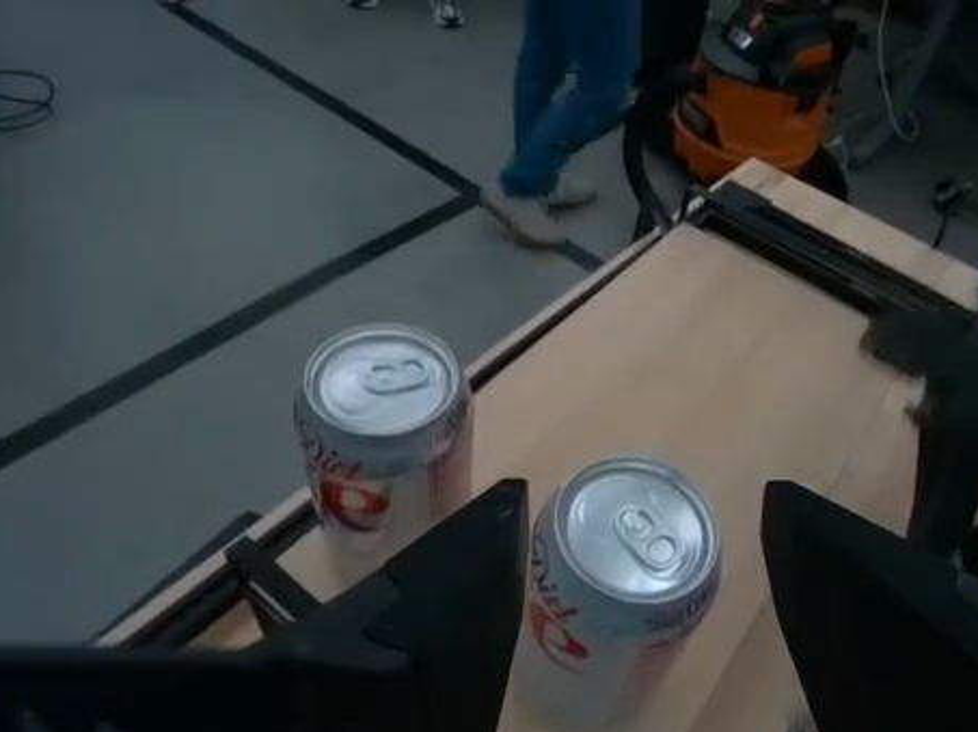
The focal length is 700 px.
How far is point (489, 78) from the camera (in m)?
2.731
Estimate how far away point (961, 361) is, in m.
0.225
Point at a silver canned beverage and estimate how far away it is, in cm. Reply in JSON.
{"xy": [383, 402], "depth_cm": 24.1}
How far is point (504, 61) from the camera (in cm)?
284.9
